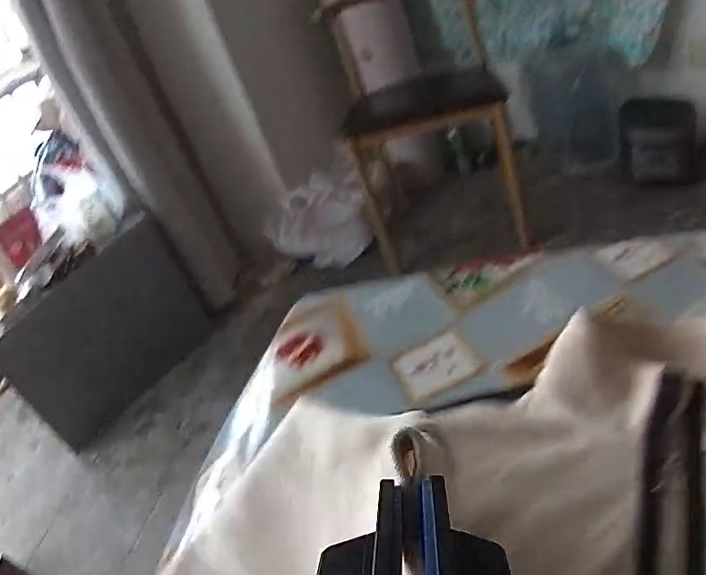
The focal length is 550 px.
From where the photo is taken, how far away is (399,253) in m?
1.55

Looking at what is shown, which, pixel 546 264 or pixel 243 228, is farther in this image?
pixel 243 228

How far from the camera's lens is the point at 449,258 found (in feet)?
4.74

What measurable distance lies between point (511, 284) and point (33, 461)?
155.0 centimetres

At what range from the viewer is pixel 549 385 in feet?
1.13

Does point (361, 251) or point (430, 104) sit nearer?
point (430, 104)

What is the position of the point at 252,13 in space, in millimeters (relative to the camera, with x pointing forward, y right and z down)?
(1420, -301, -786)

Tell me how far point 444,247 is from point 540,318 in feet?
3.49

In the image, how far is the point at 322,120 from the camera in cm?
167.4

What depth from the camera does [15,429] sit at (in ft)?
5.28

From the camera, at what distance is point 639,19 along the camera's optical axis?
1386mm

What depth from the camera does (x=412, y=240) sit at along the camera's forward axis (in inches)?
62.34

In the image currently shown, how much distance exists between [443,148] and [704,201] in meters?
0.83

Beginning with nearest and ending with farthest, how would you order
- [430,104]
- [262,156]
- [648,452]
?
[648,452]
[430,104]
[262,156]

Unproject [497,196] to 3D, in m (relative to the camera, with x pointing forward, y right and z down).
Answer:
(1.636, 0.436, -0.287)

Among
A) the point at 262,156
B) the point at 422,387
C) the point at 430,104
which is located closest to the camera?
the point at 422,387

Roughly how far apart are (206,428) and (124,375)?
0.32 metres

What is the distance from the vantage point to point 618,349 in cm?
34.3

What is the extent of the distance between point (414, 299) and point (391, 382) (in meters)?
0.11

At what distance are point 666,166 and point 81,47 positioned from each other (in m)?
1.56

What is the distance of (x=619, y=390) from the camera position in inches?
12.76

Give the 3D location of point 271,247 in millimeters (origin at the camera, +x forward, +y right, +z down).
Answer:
(1728, -256, -130)
